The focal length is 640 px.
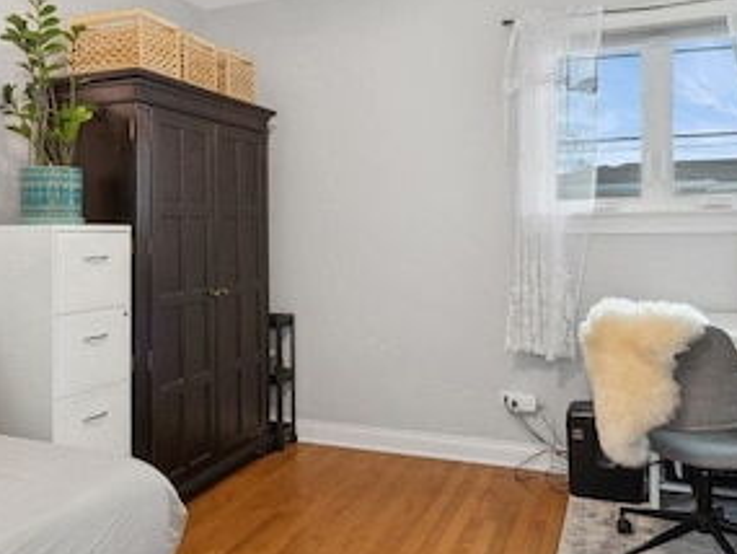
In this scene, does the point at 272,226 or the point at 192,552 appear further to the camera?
the point at 272,226

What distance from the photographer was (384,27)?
3.50 metres

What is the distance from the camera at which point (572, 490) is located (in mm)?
2977

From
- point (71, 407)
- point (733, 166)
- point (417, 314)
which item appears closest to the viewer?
point (71, 407)

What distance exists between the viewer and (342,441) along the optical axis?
3728 mm

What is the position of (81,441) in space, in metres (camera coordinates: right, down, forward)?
(-1.07, 0.60, 2.39)

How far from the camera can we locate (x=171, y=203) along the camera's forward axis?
111 inches

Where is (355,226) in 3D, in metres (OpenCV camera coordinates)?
(-0.08, -0.30, 3.64)

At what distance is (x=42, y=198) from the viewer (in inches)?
96.5

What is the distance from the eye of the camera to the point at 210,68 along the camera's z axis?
3115 millimetres

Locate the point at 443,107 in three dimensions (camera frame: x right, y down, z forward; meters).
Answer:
(0.40, -0.93, 3.42)

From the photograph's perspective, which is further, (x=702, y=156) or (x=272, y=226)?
(x=272, y=226)

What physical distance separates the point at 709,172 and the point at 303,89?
2189mm

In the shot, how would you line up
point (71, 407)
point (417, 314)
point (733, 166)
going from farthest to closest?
point (417, 314) > point (733, 166) > point (71, 407)

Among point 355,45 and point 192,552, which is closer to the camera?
point 192,552

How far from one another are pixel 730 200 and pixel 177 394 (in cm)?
269

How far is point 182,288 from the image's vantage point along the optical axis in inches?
115

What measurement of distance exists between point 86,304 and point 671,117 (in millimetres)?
2753

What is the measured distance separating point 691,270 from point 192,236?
7.76ft

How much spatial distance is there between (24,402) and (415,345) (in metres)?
1.96

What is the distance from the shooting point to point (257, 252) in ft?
11.6

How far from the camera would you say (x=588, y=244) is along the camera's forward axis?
3190 millimetres

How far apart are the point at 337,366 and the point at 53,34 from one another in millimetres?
2231
